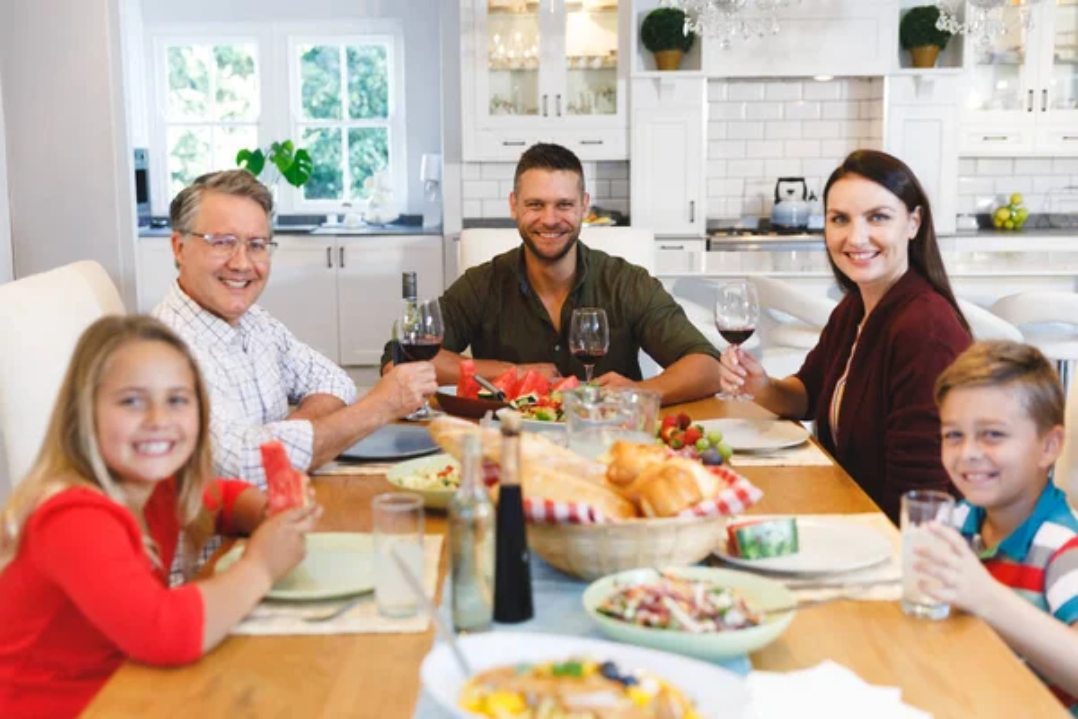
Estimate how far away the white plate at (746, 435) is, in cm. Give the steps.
Edges: (705, 429), (810, 434)
True size ≈ 20.0 cm
Apparent size = √((810 − 705)² + (434 − 429)²) = 105 px
Focal length ≈ 1270 px
Distance from the camera = focal length × true size / apparent size = 1270 × 20.0 / 105 = 241.9 cm
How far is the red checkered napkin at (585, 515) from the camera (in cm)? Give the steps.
Edges: (523, 502), (760, 490)
True size ≈ 27.6 cm
Apparent size = √((760 − 523)² + (502 − 490)²) = 237 px
Distance from the camera = focal length × true size / apparent size = 1270 × 27.6 / 237 = 147.9 cm
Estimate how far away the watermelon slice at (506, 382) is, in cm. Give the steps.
Edges: (496, 387), (517, 368)
True size ≈ 5.9 cm
Apparent size = √((517 − 496)² + (387 − 368)²) = 28 px
Distance from the camera = focal length × true size / apparent size = 1270 × 5.9 / 28 = 267.6 cm
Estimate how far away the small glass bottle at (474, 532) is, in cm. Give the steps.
Edges: (471, 433), (471, 632)
True size ≈ 21.5 cm
Apparent size = 632 − 433 = 199 px
Distance from the camera = focal length × true size / apparent size = 1270 × 21.5 / 199 = 137.2 cm
